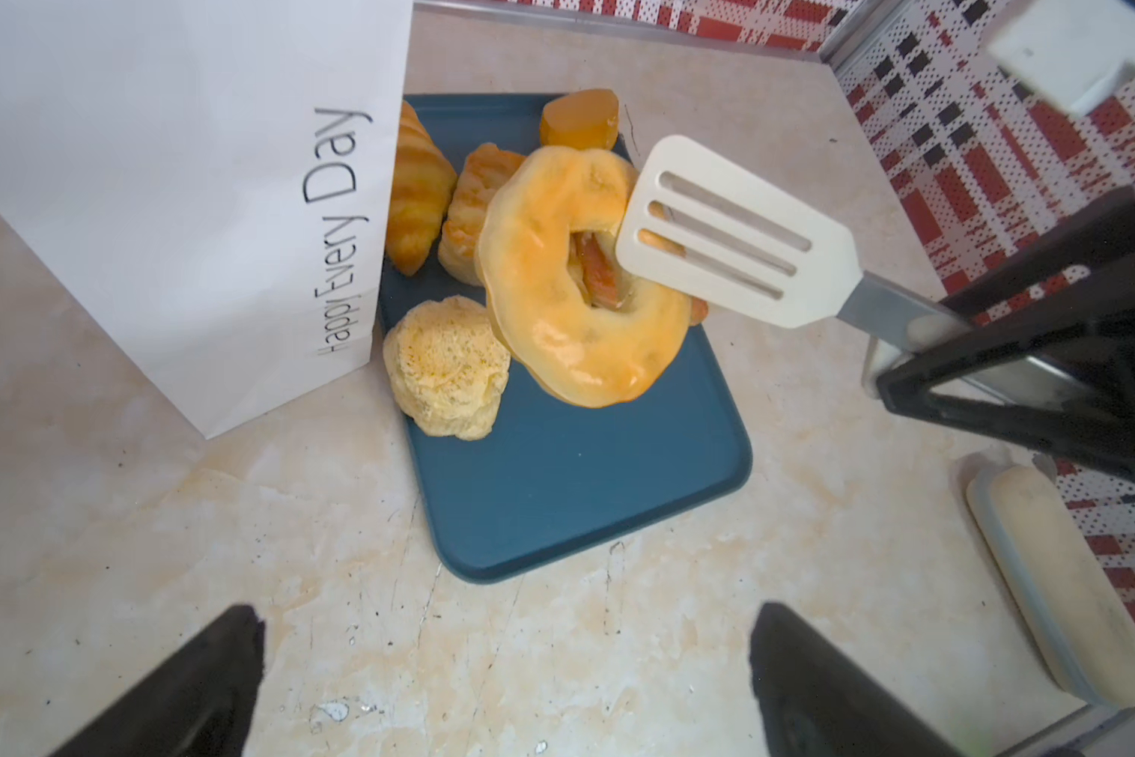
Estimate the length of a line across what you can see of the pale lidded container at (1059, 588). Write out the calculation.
Actual span: about 7.4 cm
Opposite edges: (1015, 603), (1095, 557)
Apparent span = sqrt((1095 - 1015)^2 + (603 - 557)^2) = 92 px
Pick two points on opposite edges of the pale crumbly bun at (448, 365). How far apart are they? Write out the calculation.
Actual span: about 9.0 cm
Opposite edges: (431, 301), (469, 440)
Apparent span = sqrt((469 - 431)^2 + (440 - 301)^2) = 144 px
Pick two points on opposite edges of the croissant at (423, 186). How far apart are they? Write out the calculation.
Actual span: about 9.9 cm
Opposite edges: (413, 273), (429, 136)
Apparent span = sqrt((429 - 413)^2 + (273 - 136)^2) = 138 px
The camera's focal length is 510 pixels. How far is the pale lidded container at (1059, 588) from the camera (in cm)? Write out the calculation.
Distance from the camera = focal length * actual span / apparent span = 510 * 7.4 / 92 = 41.0 cm
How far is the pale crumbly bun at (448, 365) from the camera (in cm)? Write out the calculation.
Distance from the camera = focal length * actual span / apparent span = 510 * 9.0 / 144 = 31.9 cm
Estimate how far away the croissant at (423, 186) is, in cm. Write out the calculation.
Distance from the camera = focal length * actual span / apparent span = 510 * 9.9 / 138 = 36.6 cm
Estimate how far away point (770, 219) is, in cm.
18.9
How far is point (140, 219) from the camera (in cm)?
14.8
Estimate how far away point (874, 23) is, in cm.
67.9
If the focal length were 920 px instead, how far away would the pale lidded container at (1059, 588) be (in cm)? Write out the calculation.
Distance from the camera = focal length * actual span / apparent span = 920 * 7.4 / 92 = 74.0 cm
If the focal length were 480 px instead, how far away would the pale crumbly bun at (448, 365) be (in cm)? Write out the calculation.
Distance from the camera = focal length * actual span / apparent span = 480 * 9.0 / 144 = 30.0 cm
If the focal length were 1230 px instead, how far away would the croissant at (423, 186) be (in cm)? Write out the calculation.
Distance from the camera = focal length * actual span / apparent span = 1230 * 9.9 / 138 = 88.2 cm
